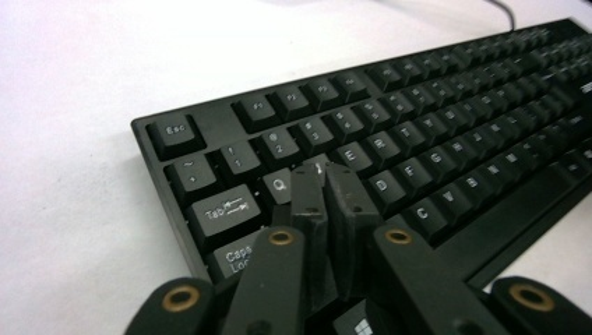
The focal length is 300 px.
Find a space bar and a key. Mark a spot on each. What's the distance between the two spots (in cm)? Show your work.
Space bar: pixel (490, 233), depth ~ 13.5 cm
Key: pixel (222, 215), depth ~ 10.9 cm
Offset in the image plane ~ 11.4 cm
Depth offset = 13.5 - 10.9 = 2.6 cm
Distance = sqrt(offset in the image plane**2 + depth offset**2) = sqrt(11.4**2 + 2.6**2) = 11.7 cm
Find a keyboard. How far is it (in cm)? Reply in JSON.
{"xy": [455, 122], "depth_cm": 16.9}
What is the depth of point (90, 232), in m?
0.12
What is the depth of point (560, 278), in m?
0.15
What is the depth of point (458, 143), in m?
0.16
